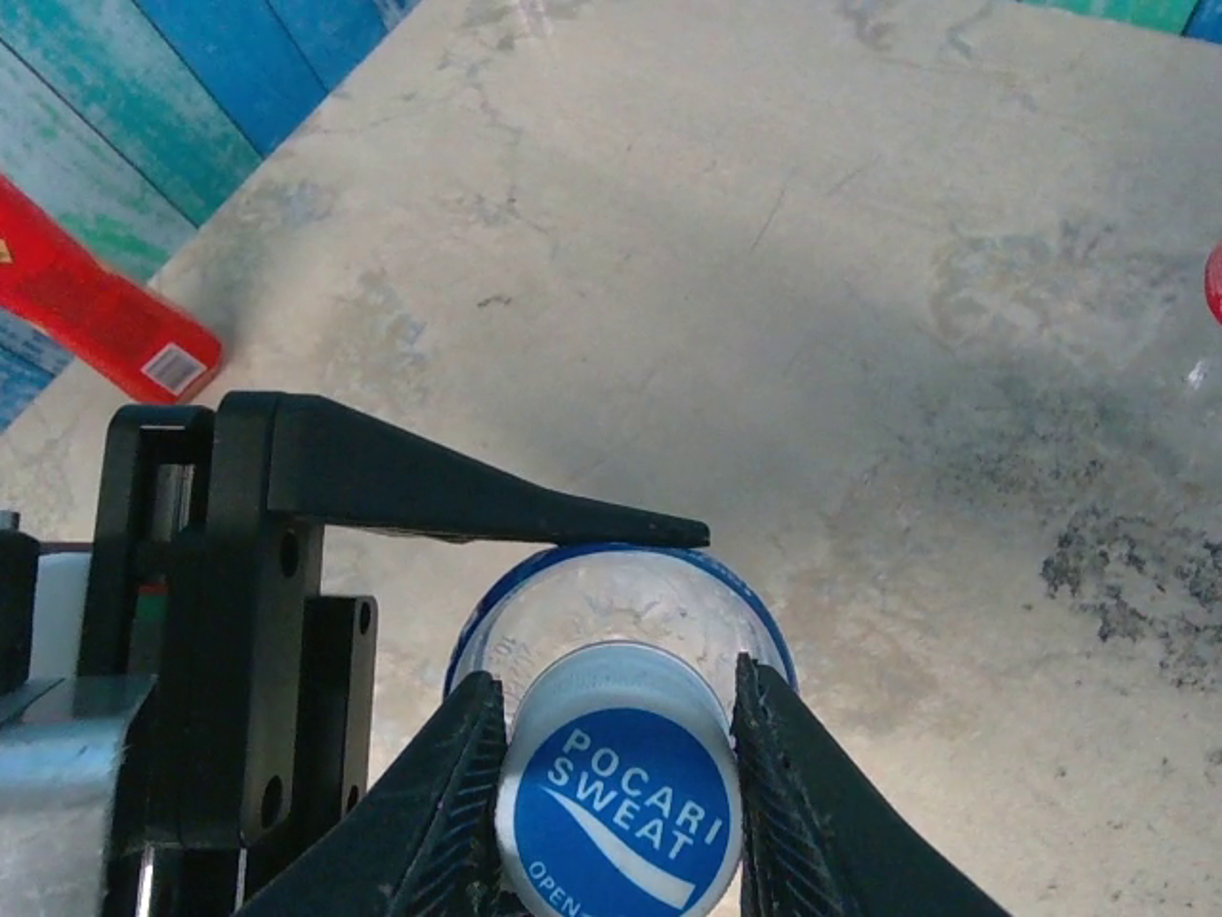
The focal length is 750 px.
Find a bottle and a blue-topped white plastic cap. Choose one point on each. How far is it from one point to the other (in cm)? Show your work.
Bottle: at (613, 644), depth ~ 9.9 cm
Blue-topped white plastic cap: at (617, 801), depth ~ 8.7 cm
Difference in the image plane ~ 1.5 cm
Depth difference = 9.9 - 8.7 = 1.2 cm
Distance = sqrt(difference in the image plane**2 + depth difference**2) = sqrt(1.5**2 + 1.2**2) = 1.9 cm
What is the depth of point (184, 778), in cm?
11.0
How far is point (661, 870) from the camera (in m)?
0.086
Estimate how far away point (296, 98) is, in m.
0.631
